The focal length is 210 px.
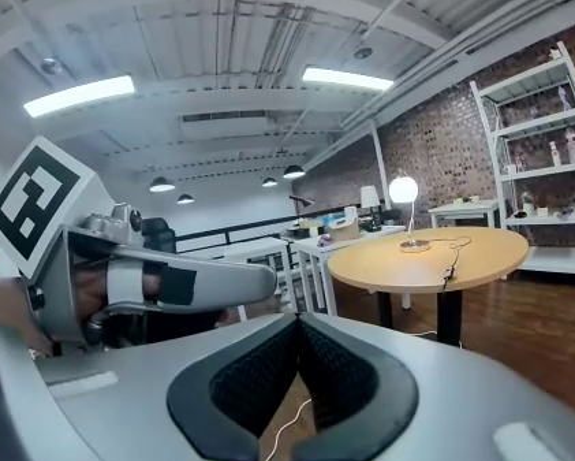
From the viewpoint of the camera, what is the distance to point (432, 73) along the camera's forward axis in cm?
207.1

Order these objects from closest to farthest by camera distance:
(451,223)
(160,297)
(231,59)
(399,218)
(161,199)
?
1. (160,297)
2. (231,59)
3. (451,223)
4. (399,218)
5. (161,199)

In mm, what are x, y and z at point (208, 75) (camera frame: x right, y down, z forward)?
(-1054, -1977, 2160)

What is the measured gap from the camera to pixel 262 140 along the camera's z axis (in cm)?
459.1

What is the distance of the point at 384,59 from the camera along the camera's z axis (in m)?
2.20

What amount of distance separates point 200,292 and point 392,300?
2202 mm

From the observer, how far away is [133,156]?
151.38 inches

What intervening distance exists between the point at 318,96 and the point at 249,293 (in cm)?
370.0

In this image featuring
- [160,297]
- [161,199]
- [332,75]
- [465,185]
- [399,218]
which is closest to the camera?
[160,297]

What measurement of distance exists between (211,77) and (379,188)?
3502mm

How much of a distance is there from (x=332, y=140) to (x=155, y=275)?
5.52 metres

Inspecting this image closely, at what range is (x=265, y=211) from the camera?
18.154 ft

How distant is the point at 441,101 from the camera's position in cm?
213.2

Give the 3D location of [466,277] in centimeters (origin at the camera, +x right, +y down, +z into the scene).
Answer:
(54.9, 15.6, 50.8)

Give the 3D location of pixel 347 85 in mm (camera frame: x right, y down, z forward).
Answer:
(1004, -2427, 2887)

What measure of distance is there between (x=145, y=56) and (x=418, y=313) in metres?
3.74

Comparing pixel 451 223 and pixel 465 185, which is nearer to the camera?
pixel 465 185

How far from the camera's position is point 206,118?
288.3 centimetres

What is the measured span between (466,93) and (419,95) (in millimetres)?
785

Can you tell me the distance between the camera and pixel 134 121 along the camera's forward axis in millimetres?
2648

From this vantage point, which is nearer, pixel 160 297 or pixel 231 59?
pixel 160 297

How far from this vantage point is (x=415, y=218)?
10.339 ft
